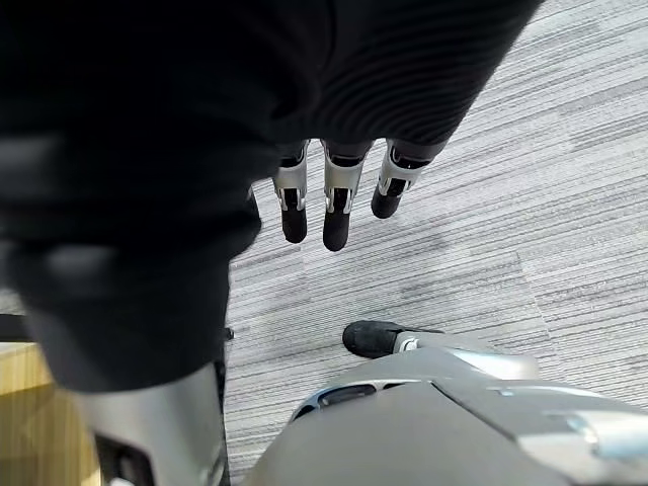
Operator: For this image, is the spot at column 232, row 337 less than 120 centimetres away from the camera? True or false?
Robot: True.
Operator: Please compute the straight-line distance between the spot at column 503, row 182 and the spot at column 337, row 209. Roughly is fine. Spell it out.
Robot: Forty-nine centimetres.
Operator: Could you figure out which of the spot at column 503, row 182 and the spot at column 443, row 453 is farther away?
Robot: The spot at column 503, row 182.
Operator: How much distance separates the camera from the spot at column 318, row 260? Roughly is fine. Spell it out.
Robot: Sixty-one centimetres.
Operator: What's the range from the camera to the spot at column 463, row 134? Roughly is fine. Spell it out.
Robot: Fifty-seven centimetres.
